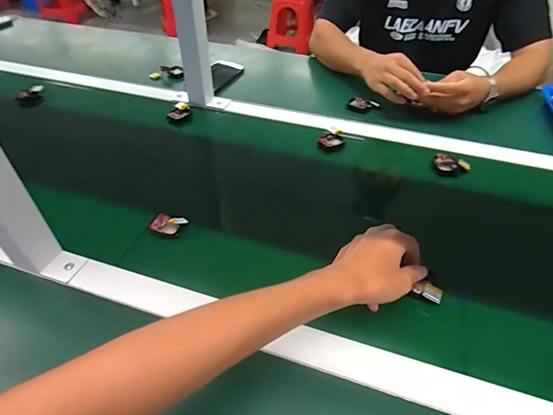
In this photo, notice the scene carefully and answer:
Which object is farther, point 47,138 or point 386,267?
point 47,138

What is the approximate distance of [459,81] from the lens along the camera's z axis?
26.44 inches

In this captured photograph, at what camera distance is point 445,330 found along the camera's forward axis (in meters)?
0.397

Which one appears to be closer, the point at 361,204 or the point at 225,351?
the point at 225,351

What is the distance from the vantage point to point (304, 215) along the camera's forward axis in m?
1.038

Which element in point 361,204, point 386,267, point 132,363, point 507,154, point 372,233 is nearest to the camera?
point 132,363

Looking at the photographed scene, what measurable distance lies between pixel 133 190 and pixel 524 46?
38.41 inches

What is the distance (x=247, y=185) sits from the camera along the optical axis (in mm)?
924

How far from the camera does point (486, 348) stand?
0.386m

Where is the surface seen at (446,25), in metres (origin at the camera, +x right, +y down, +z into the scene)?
(0.417, -0.445, 0.897)

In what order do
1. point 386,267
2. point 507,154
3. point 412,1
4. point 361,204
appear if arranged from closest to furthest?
point 386,267 < point 507,154 < point 412,1 < point 361,204

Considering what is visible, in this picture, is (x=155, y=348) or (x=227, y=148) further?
(x=227, y=148)

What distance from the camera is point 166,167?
846mm

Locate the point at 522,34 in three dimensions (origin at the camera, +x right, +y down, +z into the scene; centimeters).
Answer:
(56.4, -39.5, 83.9)

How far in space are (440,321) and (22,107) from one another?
853mm

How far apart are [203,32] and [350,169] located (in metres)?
0.562

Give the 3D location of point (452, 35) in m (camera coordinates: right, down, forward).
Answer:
(0.438, -0.428, 0.910)

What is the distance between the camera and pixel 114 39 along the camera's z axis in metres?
1.090

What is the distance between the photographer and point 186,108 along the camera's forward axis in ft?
2.413

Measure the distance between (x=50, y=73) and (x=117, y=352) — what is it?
87.3 cm

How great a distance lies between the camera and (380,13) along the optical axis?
1.015 m

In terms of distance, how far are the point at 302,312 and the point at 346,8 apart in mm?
910

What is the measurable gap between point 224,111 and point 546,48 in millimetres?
705
